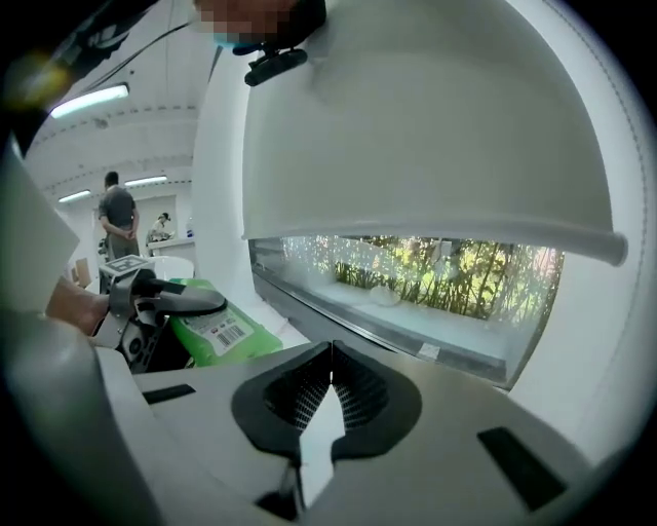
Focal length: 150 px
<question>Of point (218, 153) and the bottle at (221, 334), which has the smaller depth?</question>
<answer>the bottle at (221, 334)</answer>
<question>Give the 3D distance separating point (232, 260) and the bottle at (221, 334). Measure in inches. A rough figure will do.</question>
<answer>21 in</answer>
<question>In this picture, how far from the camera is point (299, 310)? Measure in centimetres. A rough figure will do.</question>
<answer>50 cm</answer>
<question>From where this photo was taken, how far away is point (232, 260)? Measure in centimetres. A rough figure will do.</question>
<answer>58 cm</answer>
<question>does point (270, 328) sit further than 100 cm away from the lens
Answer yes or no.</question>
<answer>no</answer>
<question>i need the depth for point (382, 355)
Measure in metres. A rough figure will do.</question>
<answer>0.08 m</answer>
